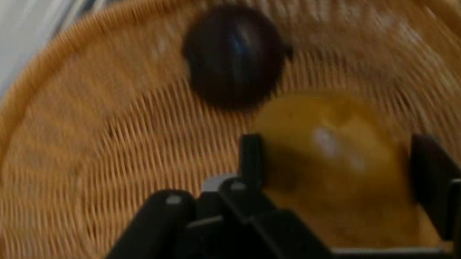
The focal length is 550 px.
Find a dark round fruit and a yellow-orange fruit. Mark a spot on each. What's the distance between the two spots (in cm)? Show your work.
Dark round fruit: at (233, 55), depth: about 36.4 cm
Yellow-orange fruit: at (339, 154), depth: about 16.7 cm
Difference in the image plane: about 4.8 cm
Depth difference = 36.4 - 16.7 = 19.7 cm
Total distance = sqrt(difference in the image plane^2 + depth difference^2) = sqrt(4.8^2 + 19.7^2) = 20.3 cm
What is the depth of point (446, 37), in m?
0.357
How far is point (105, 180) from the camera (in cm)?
42.7
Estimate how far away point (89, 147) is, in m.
0.436
